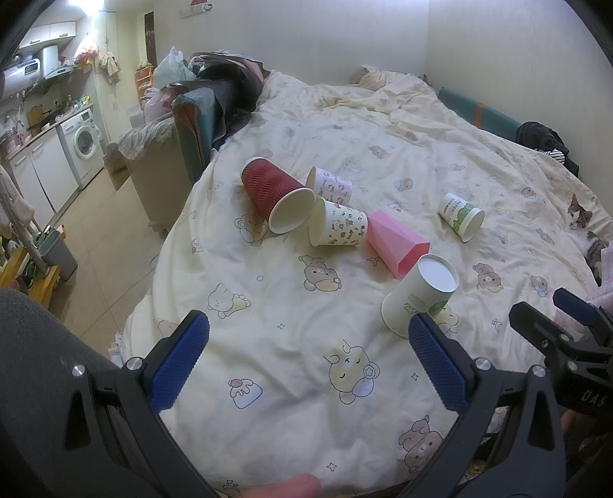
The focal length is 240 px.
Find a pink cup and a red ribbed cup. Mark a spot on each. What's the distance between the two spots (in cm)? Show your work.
Pink cup: at (399, 246), depth ≈ 29.7 cm
Red ribbed cup: at (267, 184), depth ≈ 34.6 cm
Gap in the image plane ≈ 20.5 cm
Depth gap = 34.6 - 29.7 = 4.9 cm
Distance = sqrt(gap in the image plane^2 + depth gap^2) = sqrt(20.5^2 + 4.9^2) = 21.1 cm
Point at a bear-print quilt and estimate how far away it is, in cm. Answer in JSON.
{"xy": [301, 381], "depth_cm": 19.3}
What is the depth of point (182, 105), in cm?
43.8
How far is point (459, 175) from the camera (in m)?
0.537
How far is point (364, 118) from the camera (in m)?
0.877
